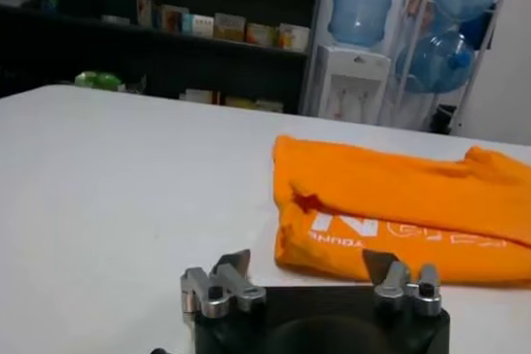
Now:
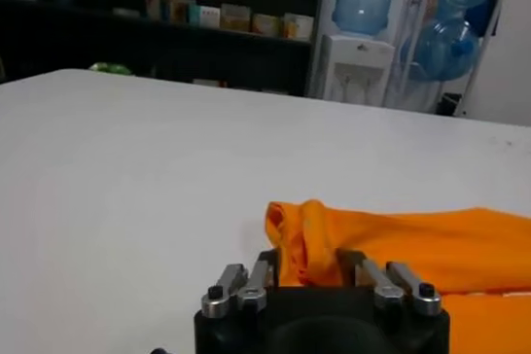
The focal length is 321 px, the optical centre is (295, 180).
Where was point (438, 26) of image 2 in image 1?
[434, 39]
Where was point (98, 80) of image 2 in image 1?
[86, 97]
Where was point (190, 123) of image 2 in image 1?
[188, 150]
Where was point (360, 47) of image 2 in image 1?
[357, 59]
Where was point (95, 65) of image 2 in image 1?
[83, 74]
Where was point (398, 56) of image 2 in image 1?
[394, 68]
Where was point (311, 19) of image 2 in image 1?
[307, 30]
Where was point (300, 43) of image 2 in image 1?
[295, 54]
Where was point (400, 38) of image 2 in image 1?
[395, 50]
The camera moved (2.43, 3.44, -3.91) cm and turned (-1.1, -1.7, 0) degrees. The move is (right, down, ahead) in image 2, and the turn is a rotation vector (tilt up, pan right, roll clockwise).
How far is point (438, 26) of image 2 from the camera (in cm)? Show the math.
Same point in image 1: (434, 39)
Lens distortion: small
Corrected for the turn = (434, 39) rotated by (1.1, 1.7, 0) degrees = (447, 30)
Disparity in x = 447 - 438 = 9 px, too small to triangulate
Estimated depth ~ 150.3 cm
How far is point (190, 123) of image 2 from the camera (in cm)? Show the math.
Same point in image 1: (188, 150)
Lens distortion: small
Corrected for the turn = (188, 150) rotated by (1.1, 1.7, 0) degrees = (198, 144)
Disparity in y = 144 - 123 = 21 px
Pixels from centre = 144 - 180 = -36 px
Depth = (focal length * move down - pixels from centre * move ahead) / disparity = (321 * 3.44 - (-36) * (-3.91)) / 21 = (1104.24 - 140.76) / 21 = 963.48 / 21 = 45.9 cm
